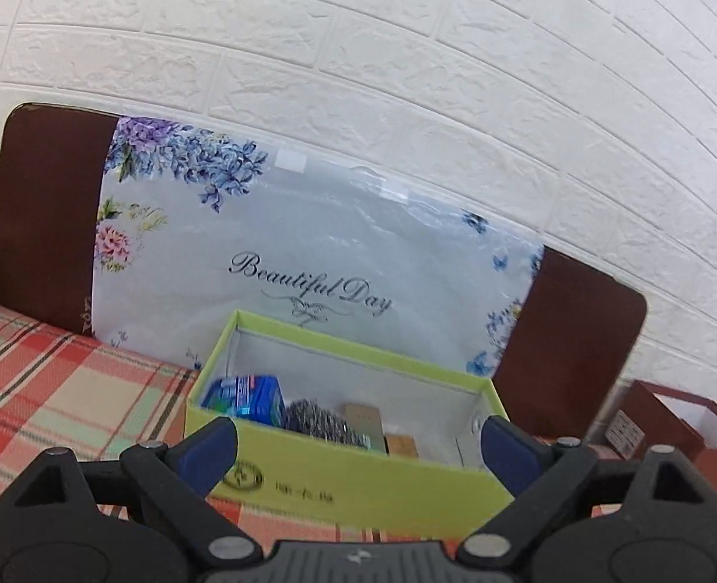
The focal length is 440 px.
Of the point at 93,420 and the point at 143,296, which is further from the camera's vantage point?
the point at 143,296

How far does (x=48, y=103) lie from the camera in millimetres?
365

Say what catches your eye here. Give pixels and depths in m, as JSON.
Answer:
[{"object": "plaid-covered worktop", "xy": [15, 388], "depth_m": 0.312}, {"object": "floral sheet", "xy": [307, 247], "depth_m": 0.436}]

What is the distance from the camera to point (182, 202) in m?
0.41

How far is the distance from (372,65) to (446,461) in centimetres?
42.6

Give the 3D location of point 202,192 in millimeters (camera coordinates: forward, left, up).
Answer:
(406, 155, 100)

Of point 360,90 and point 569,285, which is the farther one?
point 569,285

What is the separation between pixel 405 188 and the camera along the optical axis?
0.44m

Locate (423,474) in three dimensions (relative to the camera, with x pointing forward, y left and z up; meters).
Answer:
(0.298, -0.048, -0.134)

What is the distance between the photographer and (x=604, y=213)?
1.577ft

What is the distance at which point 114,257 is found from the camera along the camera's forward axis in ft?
1.36

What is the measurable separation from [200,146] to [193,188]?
43 millimetres

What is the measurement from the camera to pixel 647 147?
1.490ft

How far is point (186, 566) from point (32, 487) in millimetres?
47

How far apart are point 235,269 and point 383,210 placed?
6.40 inches

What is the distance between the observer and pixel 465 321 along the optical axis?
482mm

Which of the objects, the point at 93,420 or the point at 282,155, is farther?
the point at 282,155

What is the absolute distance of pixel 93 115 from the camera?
1.215 feet
